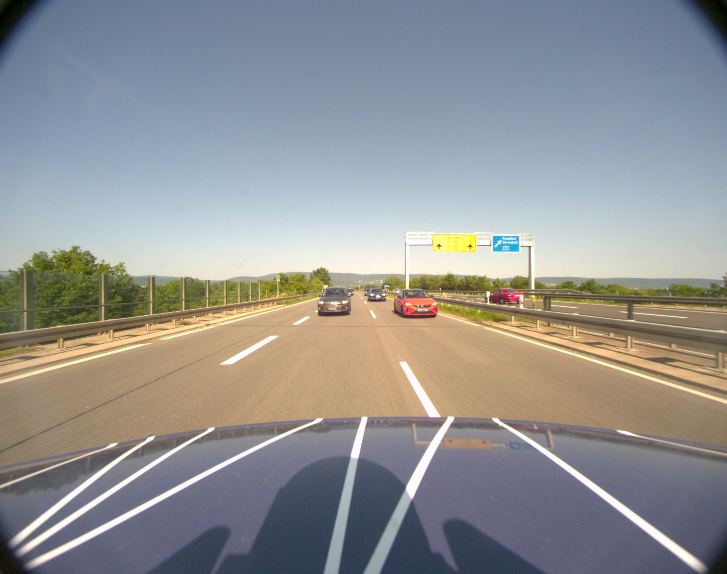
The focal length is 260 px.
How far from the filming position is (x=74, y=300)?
22.3 m

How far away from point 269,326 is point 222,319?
4404 millimetres

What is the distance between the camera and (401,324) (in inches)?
432

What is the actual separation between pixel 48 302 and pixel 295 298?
21.0m

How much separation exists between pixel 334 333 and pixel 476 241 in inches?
1038

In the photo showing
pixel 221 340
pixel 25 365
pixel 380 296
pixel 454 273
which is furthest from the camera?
pixel 454 273

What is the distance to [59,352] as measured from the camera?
6.57 metres

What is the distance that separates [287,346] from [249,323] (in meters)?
6.60

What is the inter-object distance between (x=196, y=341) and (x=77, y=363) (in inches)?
106

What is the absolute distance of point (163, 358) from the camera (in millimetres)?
6448

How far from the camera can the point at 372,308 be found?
1946 cm

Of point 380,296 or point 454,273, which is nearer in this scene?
point 380,296

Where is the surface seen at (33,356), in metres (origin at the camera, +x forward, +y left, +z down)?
(6.36, 8.26, 1.67)

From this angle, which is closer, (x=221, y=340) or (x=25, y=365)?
(x=25, y=365)

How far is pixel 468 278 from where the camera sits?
54381mm

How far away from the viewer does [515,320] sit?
8.50 metres

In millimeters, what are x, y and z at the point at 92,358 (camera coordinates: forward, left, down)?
(6551, 6987, 1764)

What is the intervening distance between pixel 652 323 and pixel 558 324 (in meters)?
9.03

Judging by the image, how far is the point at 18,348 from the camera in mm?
5538

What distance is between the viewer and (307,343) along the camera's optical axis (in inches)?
308

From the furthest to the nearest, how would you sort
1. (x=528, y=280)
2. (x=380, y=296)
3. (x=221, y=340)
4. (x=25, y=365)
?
(x=528, y=280), (x=380, y=296), (x=221, y=340), (x=25, y=365)

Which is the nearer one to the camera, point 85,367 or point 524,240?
point 85,367

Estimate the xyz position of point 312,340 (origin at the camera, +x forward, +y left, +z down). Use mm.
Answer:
(8280, 1702, 1641)
